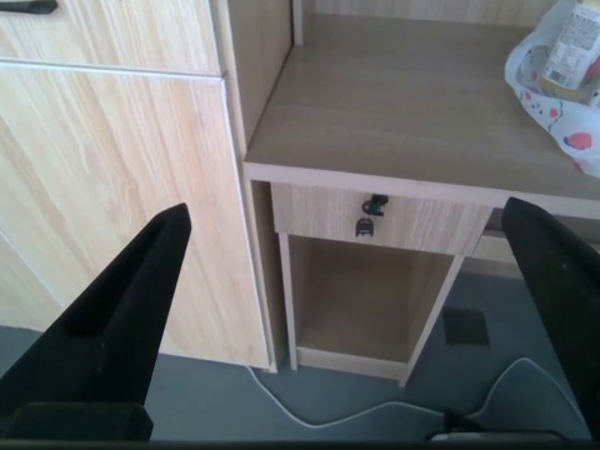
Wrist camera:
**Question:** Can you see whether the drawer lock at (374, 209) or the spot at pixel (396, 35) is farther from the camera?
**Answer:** the spot at pixel (396, 35)

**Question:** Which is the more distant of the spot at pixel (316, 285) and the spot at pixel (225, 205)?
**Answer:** the spot at pixel (316, 285)

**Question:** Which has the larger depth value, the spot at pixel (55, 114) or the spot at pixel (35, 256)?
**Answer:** the spot at pixel (35, 256)

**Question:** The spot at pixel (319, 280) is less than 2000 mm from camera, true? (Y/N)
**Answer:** Y

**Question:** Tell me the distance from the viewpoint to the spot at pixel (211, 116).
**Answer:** approximately 451 mm

